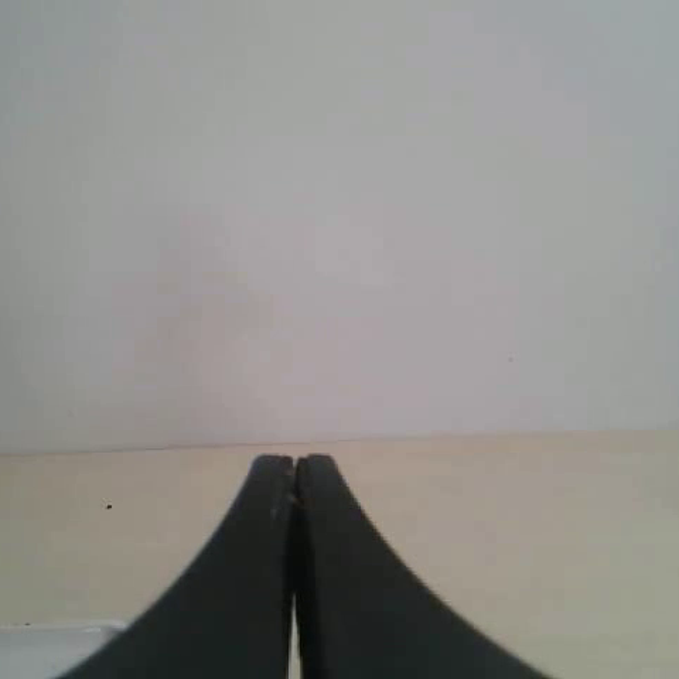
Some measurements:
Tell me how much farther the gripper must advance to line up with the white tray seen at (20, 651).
25.7 cm
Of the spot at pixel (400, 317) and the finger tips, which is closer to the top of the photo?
the spot at pixel (400, 317)
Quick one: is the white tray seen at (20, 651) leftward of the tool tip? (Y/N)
Y
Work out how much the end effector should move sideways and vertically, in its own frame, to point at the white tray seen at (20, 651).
17.6 cm to the left, 29.6 cm down
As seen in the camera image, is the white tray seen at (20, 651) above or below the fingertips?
below
